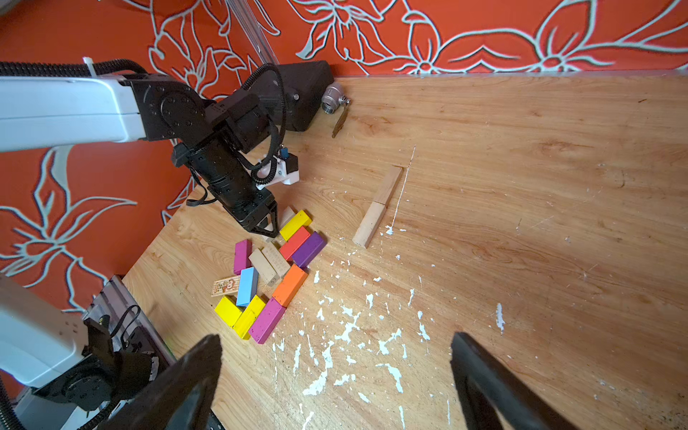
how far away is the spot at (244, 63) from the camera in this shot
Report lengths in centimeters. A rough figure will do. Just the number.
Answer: 76
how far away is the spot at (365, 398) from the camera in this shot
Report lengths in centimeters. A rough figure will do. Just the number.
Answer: 30
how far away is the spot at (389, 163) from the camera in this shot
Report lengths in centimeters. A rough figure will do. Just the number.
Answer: 47
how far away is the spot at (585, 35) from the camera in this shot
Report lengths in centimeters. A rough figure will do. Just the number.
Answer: 40
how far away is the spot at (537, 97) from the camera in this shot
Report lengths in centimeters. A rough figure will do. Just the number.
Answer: 42
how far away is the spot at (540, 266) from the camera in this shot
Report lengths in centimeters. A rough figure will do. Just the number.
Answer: 30
